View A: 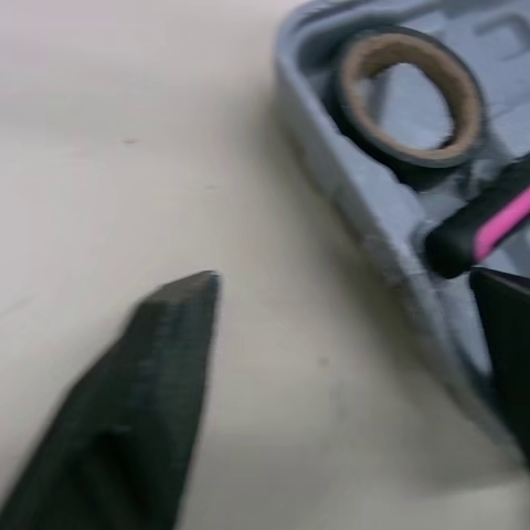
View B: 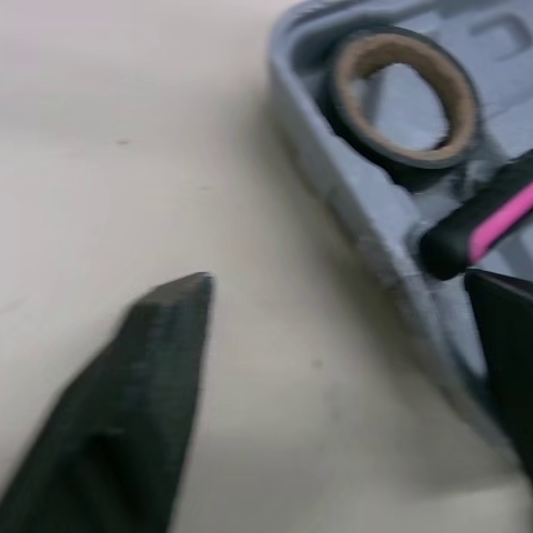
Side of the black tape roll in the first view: right.
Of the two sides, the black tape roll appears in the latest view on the right.
